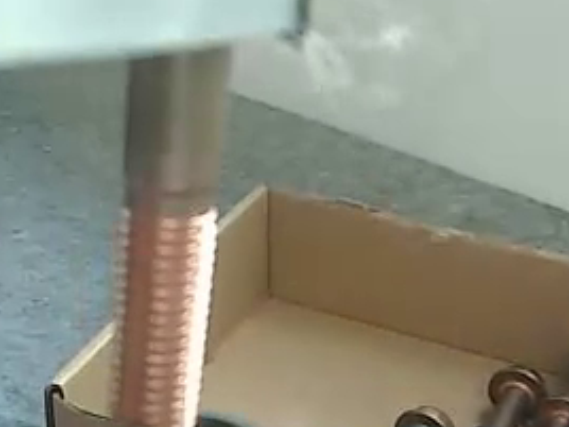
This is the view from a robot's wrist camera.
- closer: the spot at pixel (102, 111) or the spot at pixel (516, 364): the spot at pixel (516, 364)
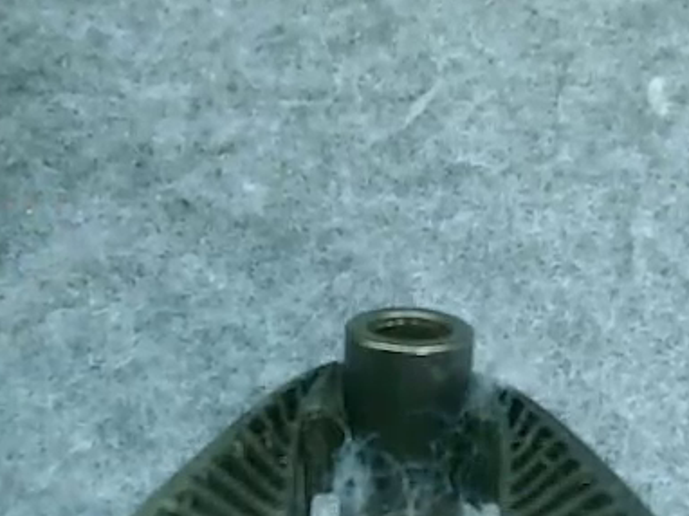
- closer: the spot at pixel (141, 190) or the spot at pixel (383, 453): the spot at pixel (383, 453)
